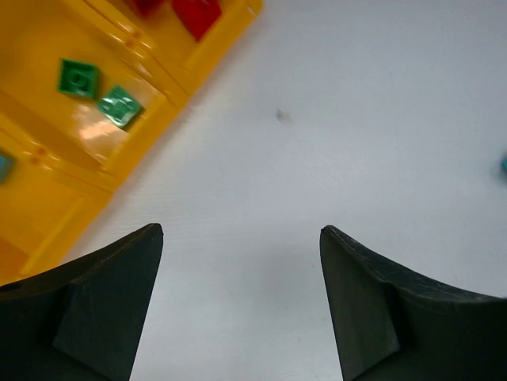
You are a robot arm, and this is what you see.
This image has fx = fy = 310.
left/right shift for the green lego at (x=119, y=106): Left by 12.4 centimeters
axial distance tip to the green lego at (x=119, y=106): 17.6 centimeters
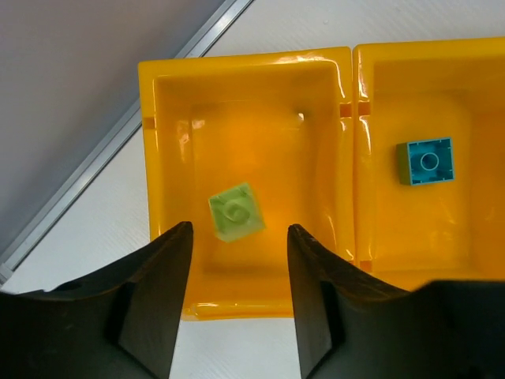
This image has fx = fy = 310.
left/right shift for the green brick at (x=237, y=217): Left by 0.3 centimeters
axial distance tip to the green brick at (x=237, y=217): 5.0 centimeters
